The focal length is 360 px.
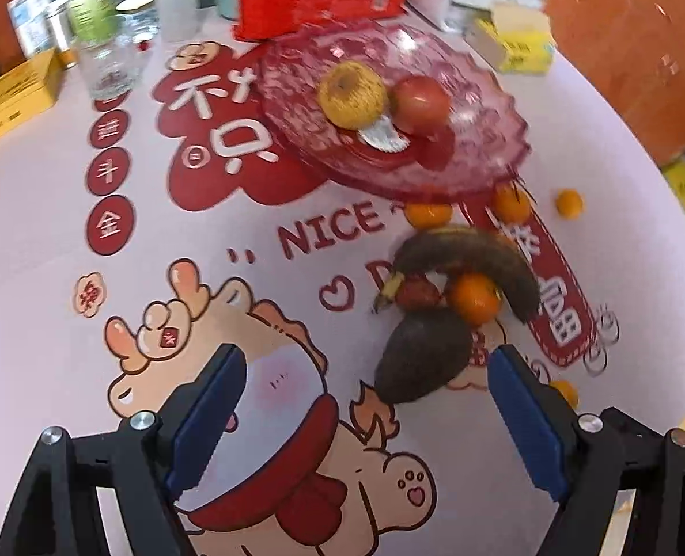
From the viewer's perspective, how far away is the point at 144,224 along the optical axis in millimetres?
279

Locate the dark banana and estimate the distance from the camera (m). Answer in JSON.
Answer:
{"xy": [472, 260], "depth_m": 0.254}

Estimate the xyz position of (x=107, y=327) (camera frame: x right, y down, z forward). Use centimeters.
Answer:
(-19.2, 4.3, 24.1)

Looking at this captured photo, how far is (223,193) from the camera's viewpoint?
0.991 ft

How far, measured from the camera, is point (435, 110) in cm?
30.6

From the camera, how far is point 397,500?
0.741ft

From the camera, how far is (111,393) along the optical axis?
0.731ft

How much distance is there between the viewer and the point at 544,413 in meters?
0.075

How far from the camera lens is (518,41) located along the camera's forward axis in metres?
0.422

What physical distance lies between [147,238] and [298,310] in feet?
0.487

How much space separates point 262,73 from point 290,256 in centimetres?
17.2

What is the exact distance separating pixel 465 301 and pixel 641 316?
282 millimetres

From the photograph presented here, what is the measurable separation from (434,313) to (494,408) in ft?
0.349

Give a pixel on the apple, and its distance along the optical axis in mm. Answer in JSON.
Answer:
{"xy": [421, 105], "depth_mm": 305}

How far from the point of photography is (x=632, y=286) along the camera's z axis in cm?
33.6

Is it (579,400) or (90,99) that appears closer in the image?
(579,400)

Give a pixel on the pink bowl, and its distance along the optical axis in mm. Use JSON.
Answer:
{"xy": [480, 165], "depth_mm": 306}

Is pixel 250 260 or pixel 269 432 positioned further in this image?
pixel 250 260

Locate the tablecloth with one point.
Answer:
(48, 315)

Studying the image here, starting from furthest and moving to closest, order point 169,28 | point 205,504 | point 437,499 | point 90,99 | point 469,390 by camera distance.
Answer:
point 169,28, point 90,99, point 469,390, point 437,499, point 205,504

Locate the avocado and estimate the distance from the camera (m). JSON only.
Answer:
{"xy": [426, 361], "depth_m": 0.227}

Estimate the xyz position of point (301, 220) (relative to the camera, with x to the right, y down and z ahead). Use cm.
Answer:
(-3.6, -4.9, 30.3)
